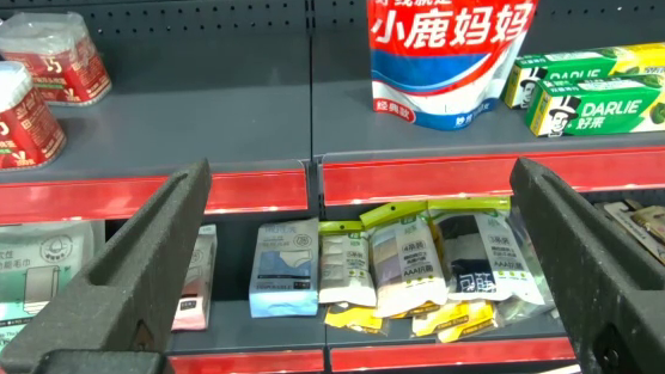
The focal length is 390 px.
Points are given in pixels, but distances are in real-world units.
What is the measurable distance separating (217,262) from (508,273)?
0.526 m

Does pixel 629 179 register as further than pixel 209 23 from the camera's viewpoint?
No

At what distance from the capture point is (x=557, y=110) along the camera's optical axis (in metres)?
0.362

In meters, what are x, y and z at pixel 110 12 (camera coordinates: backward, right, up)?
(-0.554, -0.306, 0.242)

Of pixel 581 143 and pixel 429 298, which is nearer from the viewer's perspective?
pixel 581 143

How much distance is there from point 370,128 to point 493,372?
0.567m

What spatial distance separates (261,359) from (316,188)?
44.4 cm

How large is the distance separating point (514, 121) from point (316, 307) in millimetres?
453

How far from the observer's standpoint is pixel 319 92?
0.459 m

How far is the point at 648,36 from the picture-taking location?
0.547 meters

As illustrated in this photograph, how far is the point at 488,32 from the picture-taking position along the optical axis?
33.8 cm

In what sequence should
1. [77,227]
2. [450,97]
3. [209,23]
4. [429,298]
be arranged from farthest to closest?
[77,227], [429,298], [209,23], [450,97]

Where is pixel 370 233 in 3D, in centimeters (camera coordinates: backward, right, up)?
(-79.4, 7.6, -9.1)

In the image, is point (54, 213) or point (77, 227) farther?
point (77, 227)

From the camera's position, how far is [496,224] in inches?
28.34

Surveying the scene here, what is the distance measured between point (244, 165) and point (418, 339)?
464mm

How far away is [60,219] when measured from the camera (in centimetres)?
38.2

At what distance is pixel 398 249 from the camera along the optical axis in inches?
28.68

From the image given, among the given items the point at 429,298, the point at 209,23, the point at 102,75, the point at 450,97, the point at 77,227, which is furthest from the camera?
the point at 77,227

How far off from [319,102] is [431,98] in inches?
5.02

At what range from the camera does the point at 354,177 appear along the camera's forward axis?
1.194ft

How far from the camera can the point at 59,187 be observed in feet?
1.211

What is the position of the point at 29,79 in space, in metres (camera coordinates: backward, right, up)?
(-0.360, -0.271, 0.097)
